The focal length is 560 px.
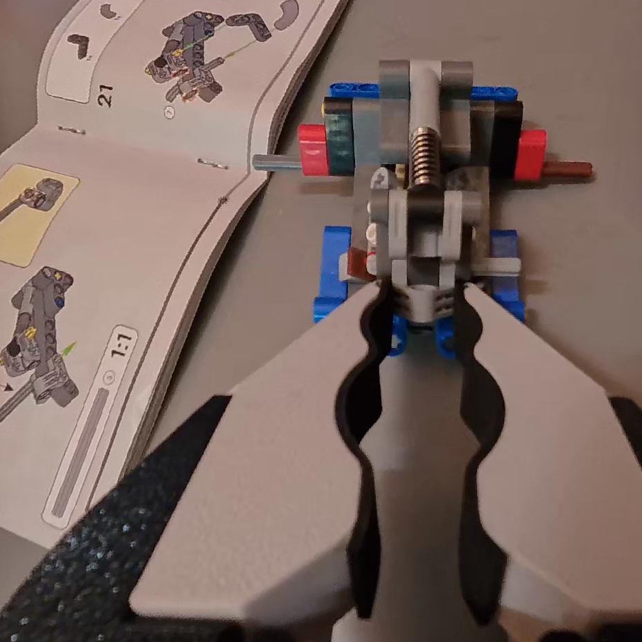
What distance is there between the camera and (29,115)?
0.823 feet

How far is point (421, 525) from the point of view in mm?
148

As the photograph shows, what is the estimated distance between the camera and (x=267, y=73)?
20.8 centimetres

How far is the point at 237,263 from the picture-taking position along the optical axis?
19.7 cm

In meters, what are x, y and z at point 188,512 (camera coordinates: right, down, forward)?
(-0.017, 0.026, 0.078)

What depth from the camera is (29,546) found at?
7.25 inches

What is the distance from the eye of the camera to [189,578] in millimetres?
69

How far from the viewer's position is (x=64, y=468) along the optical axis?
186mm

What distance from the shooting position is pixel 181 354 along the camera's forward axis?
0.191 meters

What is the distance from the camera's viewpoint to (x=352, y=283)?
0.162 metres

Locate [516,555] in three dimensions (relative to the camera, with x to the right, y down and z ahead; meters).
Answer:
(0.025, 0.029, 0.064)
